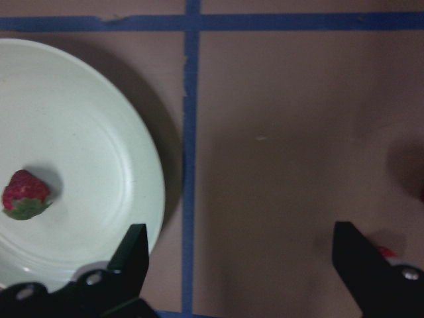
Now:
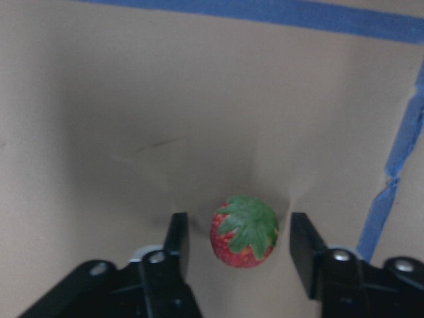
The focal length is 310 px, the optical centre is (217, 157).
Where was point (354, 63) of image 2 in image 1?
out of view
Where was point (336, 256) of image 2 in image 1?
on the gripper
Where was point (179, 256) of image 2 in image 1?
on the gripper
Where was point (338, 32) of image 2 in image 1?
out of view
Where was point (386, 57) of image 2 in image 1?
out of view
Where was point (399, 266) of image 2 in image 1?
on the gripper
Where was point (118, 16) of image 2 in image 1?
out of view
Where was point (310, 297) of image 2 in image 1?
on the gripper
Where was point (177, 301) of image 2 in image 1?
on the gripper
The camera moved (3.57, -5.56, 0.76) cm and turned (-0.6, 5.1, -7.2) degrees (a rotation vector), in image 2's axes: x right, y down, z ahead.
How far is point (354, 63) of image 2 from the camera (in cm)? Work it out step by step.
In image 1: out of view, so can't triangulate
Estimated depth ~ 12.9 cm
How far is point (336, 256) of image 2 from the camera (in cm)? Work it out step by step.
In image 1: it moves with the camera, so can't triangulate
Estimated depth ~ 11.1 cm
